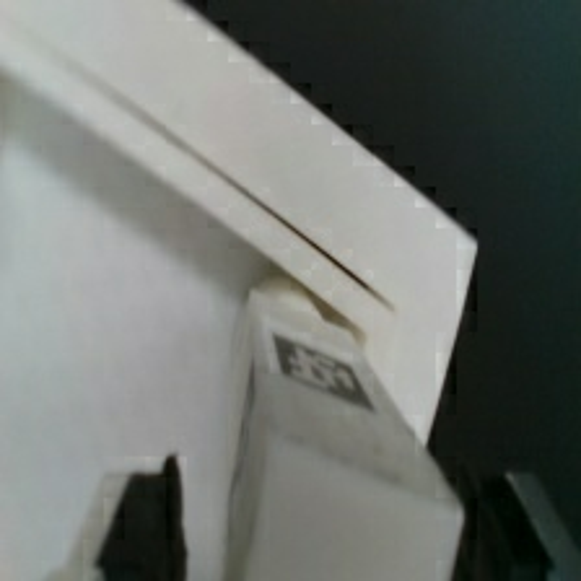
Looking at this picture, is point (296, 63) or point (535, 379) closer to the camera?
point (296, 63)

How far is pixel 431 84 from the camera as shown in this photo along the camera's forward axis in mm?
153

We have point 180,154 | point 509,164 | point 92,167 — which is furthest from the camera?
point 509,164

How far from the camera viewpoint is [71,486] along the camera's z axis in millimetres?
146

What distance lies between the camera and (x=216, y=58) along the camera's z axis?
4.55 inches

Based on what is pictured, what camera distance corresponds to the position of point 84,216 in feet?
0.455

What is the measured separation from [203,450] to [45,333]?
0.058 meters

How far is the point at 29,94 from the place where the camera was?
0.133 metres

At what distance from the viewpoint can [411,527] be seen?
0.063 meters

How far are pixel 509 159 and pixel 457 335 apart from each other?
0.141ft

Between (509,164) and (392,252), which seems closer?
(392,252)

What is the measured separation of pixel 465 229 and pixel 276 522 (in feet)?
0.408

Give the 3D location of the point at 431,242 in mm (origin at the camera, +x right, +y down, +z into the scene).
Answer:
(43, -8, 130)

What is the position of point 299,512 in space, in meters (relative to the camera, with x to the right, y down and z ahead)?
(0.001, 0.019, 0.060)

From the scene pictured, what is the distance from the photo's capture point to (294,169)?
0.121 meters

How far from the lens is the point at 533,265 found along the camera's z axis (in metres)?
0.164

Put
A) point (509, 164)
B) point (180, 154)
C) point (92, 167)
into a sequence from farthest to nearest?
point (509, 164) > point (92, 167) > point (180, 154)

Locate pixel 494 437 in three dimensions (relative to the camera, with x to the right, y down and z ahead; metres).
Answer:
(0.081, 0.035, 0.168)

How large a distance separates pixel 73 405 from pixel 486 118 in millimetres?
162

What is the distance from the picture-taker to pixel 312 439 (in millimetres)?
63

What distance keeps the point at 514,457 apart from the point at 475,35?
0.318 ft

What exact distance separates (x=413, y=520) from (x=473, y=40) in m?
0.125

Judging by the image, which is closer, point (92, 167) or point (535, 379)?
point (92, 167)
